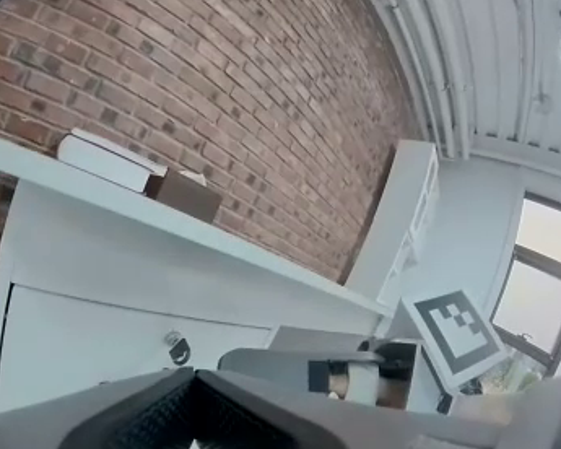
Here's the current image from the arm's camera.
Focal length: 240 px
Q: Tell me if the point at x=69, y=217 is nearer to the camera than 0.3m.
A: yes
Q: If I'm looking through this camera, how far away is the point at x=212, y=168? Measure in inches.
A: about 32.1in
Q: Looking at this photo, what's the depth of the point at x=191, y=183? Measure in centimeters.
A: about 62.7cm
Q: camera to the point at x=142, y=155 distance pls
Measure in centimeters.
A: about 62.1cm
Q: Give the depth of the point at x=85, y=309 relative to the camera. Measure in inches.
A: about 5.4in
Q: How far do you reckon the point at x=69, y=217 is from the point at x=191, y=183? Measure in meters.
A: about 0.532m
